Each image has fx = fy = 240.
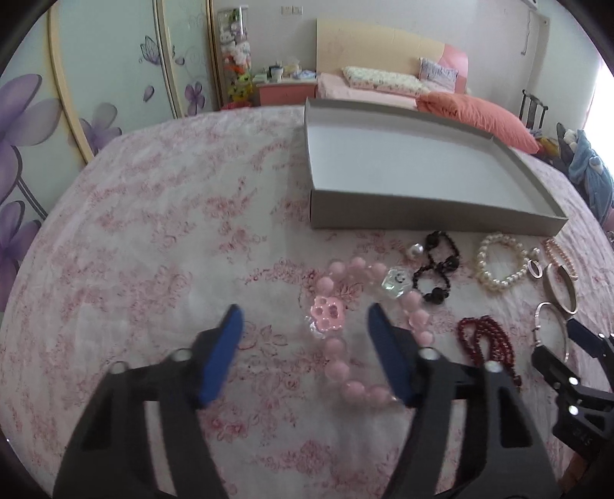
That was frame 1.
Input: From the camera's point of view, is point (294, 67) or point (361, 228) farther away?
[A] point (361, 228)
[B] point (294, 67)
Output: B
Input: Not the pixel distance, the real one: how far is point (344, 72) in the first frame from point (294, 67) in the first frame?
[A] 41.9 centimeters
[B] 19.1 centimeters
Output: A
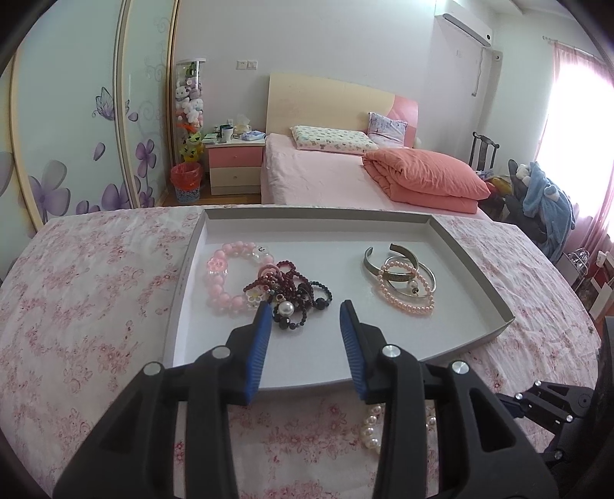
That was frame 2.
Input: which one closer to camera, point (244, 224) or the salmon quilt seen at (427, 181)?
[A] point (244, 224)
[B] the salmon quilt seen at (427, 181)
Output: A
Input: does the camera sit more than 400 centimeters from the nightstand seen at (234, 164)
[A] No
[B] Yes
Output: A
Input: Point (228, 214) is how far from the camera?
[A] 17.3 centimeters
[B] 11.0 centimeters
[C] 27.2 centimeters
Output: C
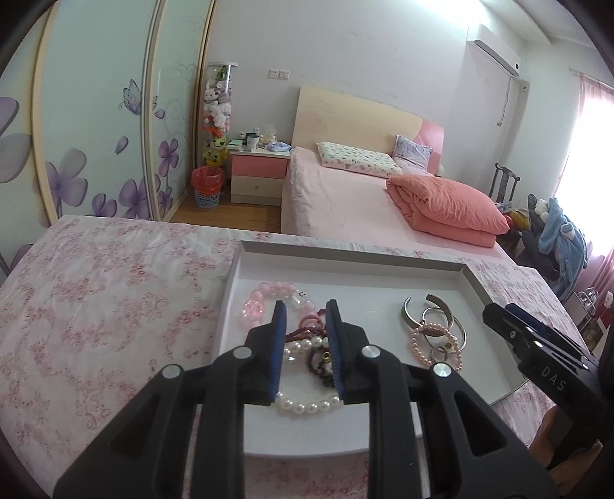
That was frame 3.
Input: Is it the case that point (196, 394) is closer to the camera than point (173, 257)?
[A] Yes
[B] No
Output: A
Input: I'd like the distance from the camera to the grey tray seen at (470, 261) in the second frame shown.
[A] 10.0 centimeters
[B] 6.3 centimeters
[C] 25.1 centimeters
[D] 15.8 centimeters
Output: C
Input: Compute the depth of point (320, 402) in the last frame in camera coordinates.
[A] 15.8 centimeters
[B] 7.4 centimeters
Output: A
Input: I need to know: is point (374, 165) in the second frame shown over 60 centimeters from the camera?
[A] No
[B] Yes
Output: B
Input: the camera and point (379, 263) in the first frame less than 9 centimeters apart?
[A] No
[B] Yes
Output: A
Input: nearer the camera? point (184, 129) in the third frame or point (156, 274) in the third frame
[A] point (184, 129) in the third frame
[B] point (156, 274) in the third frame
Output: B
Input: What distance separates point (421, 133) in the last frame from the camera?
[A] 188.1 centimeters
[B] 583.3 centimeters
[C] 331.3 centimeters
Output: A
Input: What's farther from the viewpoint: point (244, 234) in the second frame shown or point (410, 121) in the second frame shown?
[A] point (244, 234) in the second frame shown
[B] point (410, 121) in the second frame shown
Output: B
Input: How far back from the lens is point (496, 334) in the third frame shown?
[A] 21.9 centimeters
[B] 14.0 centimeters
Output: A
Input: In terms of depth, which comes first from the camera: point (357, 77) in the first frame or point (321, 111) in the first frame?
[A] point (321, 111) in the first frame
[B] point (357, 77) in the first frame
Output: A
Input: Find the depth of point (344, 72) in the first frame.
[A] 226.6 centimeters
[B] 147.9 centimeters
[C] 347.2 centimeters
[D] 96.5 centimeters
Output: B
